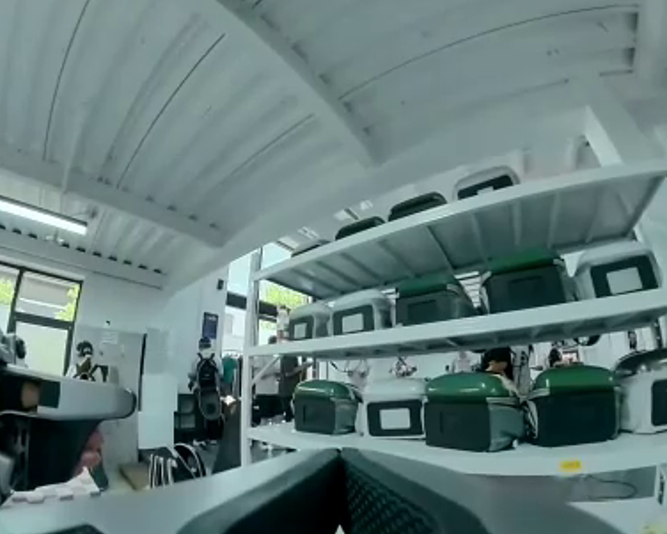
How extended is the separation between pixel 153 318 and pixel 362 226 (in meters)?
3.76

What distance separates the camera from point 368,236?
1.07 m

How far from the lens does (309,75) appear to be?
1347mm

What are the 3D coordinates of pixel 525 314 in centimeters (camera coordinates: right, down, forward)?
(53.6, 11.4, 63.7)

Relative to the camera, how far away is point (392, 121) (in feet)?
5.64

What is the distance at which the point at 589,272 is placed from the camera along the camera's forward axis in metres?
0.70

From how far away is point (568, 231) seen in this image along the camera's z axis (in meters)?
0.94

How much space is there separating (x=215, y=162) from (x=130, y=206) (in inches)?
39.13

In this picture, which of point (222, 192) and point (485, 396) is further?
point (222, 192)

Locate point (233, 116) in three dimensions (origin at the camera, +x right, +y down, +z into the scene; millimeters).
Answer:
(-655, -1014, 1674)

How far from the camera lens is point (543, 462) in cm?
46.6

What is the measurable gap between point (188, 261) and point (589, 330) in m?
4.05

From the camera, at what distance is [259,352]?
4.089ft

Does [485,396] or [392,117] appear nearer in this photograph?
[485,396]

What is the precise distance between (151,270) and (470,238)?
176.71 inches

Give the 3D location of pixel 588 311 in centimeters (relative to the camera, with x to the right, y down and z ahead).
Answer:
(67.7, 8.6, 54.0)

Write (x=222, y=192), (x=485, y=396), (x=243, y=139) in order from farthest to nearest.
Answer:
(x=222, y=192)
(x=243, y=139)
(x=485, y=396)

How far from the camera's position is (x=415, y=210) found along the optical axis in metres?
1.17

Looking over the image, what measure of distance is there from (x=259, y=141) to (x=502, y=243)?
1701mm

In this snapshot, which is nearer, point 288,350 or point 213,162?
point 288,350

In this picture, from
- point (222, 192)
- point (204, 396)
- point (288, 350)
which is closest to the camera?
point (288, 350)

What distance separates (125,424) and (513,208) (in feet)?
14.51

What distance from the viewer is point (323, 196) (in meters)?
2.11
